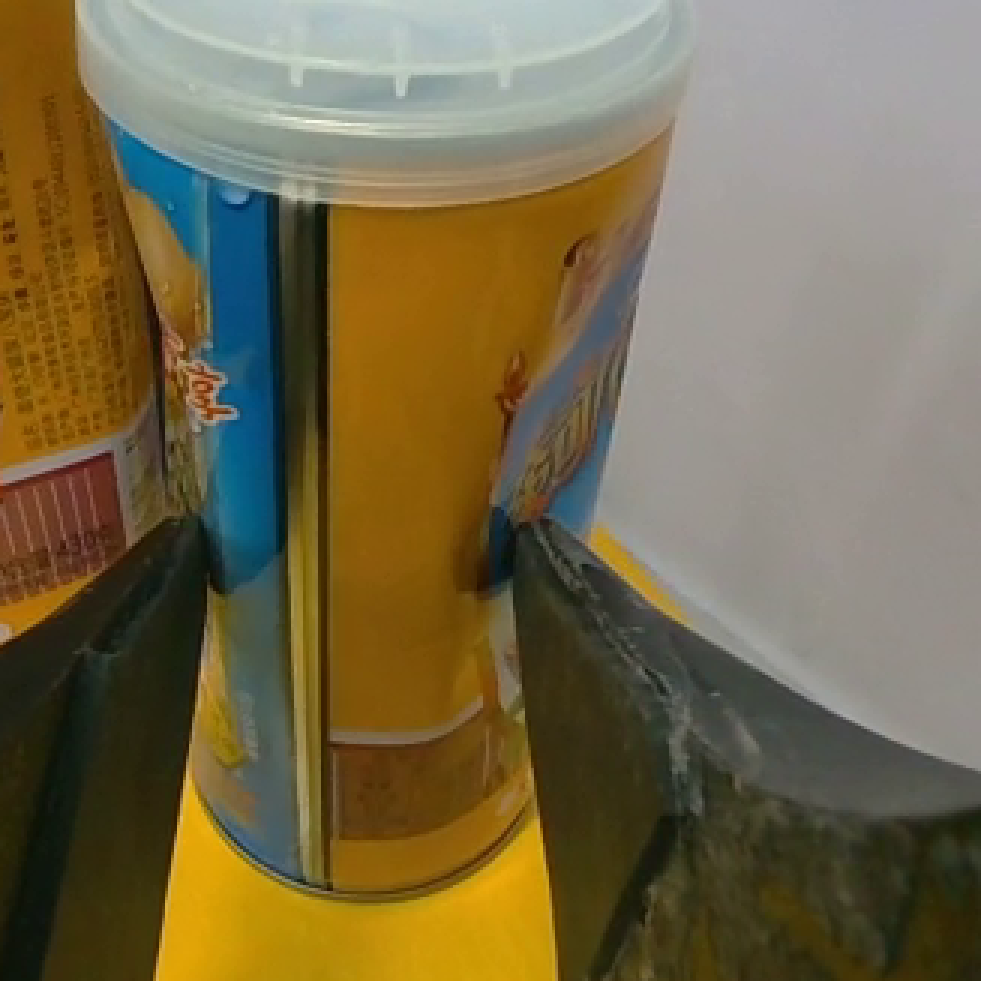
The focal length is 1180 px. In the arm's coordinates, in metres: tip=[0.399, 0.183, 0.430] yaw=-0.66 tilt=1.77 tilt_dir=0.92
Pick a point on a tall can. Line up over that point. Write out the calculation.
Tall can: pixel (388, 91)
Where the gripper would land: (362, 544)
Error right in the image ~ 0.002 m
Error up in the image ~ -0.007 m, after correcting for the viewing angle (in raw pixels, the point is above the landing spot)
Image right, in the arm's axes = (cos(yaw), sin(yaw)) = (cos(-0.66), sin(-0.66)) = (0.790, -0.613)
Image up, in the arm's axes = (-sin(yaw), cos(yaw)) = (0.613, 0.790)
Move = error right * image right + error up * image up = 0.002 * (0.790, -0.613) + (-0.007) * (0.613, 0.790) = (-0.003, -0.007) m
New position = tip + move = (0.399, 0.183) + (-0.003, -0.007) = (0.396, 0.176) m
Distance to move = sqrt((-0.003)**2 + (-0.007)**2) = 0.008 m
Lined up before moving (within 0.02 m)? 0.008 < 0.02, so yes
